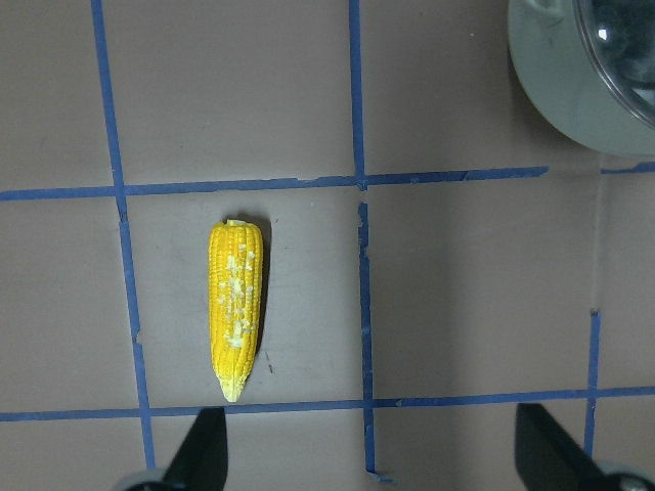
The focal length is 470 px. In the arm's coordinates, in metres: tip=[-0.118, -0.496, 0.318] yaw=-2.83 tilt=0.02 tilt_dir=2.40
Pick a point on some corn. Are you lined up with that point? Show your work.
Corn: pixel (235, 240)
Where the gripper would land: (341, 262)
Offset right in the picture: about -0.099 m
Offset up in the picture: about 0.029 m
Picture right, in the arm's axes = (cos(yaw), sin(yaw)) = (cos(-2.83), sin(-2.83)) = (-0.952, -0.307)
Picture up, in the arm's axes = (-sin(yaw), cos(yaw)) = (0.307, -0.952)
Move = offset right * picture right + offset up * picture up = -0.099 * (-0.952, -0.307) + 0.029 * (0.307, -0.952) = (0.103, 0.003) m
Goal = tip + move = (-0.118, -0.496) + (0.103, 0.003) = (-0.015, -0.493) m
Length of the move = sqrt(0.103^2 + 0.003^2) = 0.103 m
Lined up (within 0.02 m)? 0.103 >= 0.02, so no
